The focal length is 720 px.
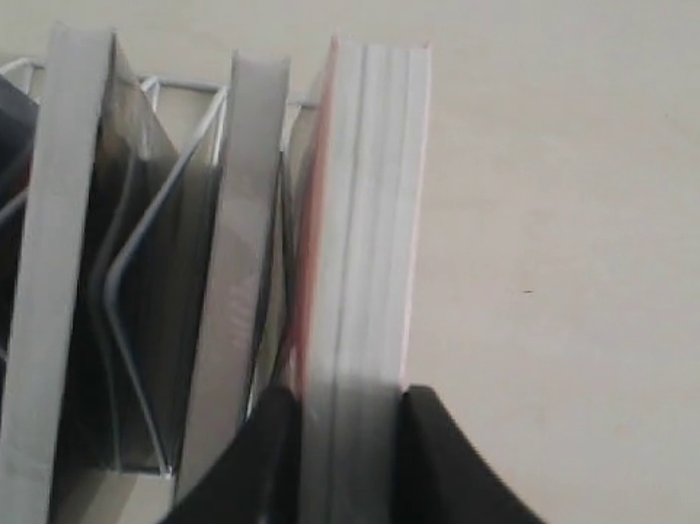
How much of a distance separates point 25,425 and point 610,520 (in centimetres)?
31.8

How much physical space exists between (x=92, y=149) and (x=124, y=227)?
0.167 ft

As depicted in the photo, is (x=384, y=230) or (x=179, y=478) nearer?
(x=384, y=230)

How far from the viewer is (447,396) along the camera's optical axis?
0.370m

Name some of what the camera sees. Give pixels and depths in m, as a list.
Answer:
- red book [368,221]: 0.107 m

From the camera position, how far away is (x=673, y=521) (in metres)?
0.377

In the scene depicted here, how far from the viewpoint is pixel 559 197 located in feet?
1.237

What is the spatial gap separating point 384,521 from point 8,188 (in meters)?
0.170

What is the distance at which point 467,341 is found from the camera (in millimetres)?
371

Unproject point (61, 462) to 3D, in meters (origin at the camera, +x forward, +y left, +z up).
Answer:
(0.160, 0.064, -0.044)

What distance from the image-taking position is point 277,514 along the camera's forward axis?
7.9 centimetres

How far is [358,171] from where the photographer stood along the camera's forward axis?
4.23 inches

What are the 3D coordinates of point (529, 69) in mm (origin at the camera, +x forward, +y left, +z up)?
(377, -94, 102)

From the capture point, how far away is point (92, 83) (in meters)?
0.148

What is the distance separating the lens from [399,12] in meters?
0.373

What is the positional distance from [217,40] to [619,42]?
0.211m

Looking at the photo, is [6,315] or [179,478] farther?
[6,315]

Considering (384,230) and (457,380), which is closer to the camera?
(384,230)
